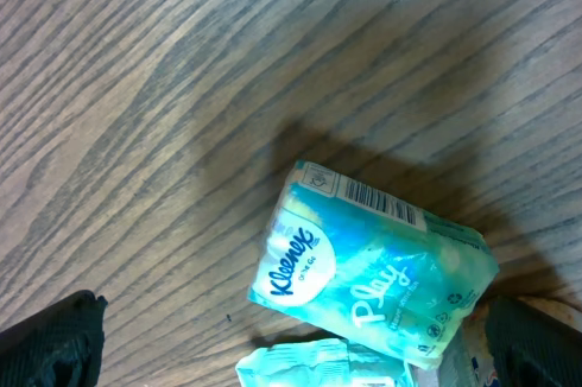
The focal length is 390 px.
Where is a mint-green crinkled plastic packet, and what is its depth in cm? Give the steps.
Pixel: (374, 270)
Opposite edges: (269, 226), (470, 310)
Apparent size = √((470 − 269)² + (310 − 226)²) = 218 px
True size ≈ 7.4 cm
Distance = focal length × true size ÷ apparent size = 390 × 7.4 ÷ 218 = 13.2 cm
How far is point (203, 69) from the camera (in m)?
0.138
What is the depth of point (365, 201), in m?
0.130
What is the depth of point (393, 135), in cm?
13.7
